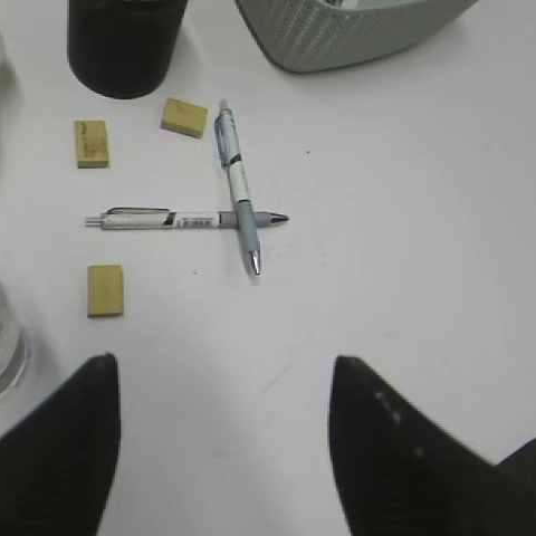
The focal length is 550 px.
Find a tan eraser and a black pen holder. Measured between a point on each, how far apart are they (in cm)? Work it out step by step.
Tan eraser: at (104, 289), depth ~ 35.0 cm
Black pen holder: at (127, 45), depth ~ 36.0 cm
Gap across the image ~ 16.0 cm
Depth gap = 36.0 - 35.0 = 1.0 cm
Straight-line distance = sqrt(gap across the image**2 + depth gap**2) = sqrt(16.0**2 + 1.0**2) = 16.0 cm
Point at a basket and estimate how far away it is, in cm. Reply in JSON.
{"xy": [347, 34], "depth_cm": 40.3}
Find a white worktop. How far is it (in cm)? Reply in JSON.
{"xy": [414, 257], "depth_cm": 42.8}
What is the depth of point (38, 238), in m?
0.362
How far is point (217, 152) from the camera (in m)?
0.418
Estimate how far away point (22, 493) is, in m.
0.070
